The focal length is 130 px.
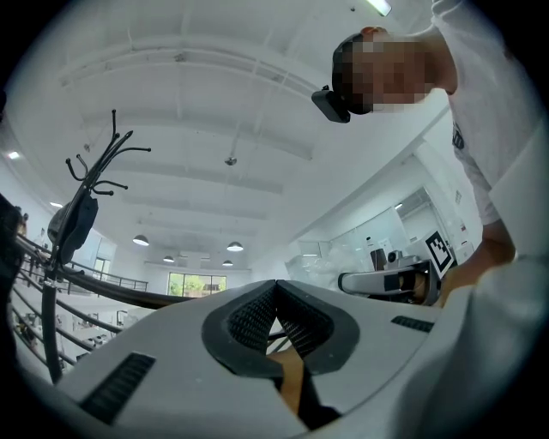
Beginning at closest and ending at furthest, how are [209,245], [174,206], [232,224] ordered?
[174,206], [232,224], [209,245]

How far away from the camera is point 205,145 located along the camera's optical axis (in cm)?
259.4

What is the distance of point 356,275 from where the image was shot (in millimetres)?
155

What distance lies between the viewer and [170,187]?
340.5cm

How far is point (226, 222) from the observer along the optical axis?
527.3 centimetres

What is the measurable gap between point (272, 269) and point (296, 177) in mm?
3831

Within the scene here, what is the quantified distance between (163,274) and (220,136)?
795.6 cm

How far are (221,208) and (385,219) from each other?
5.519 m

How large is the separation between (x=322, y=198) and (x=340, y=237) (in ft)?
8.399

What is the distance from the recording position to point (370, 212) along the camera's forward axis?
11.517 ft

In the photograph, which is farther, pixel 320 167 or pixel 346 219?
pixel 346 219

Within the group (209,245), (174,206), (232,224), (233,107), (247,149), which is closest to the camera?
(233,107)

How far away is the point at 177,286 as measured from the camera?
5.942 metres

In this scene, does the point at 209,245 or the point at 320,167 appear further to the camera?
the point at 209,245

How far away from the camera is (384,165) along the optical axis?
5.149 feet

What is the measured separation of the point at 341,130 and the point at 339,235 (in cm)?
360.0

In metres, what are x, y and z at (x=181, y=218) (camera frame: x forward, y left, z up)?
(4.609, 3.816, 0.055)

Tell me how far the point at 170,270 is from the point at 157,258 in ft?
3.405

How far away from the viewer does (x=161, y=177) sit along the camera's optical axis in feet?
9.852

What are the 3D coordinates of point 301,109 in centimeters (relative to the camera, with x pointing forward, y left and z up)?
(212.9, -52.7, 223.1)

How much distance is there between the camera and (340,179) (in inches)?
92.65

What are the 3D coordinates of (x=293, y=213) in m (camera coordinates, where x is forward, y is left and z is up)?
(3.820, -0.547, 0.193)

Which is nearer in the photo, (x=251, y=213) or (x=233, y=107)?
(x=233, y=107)
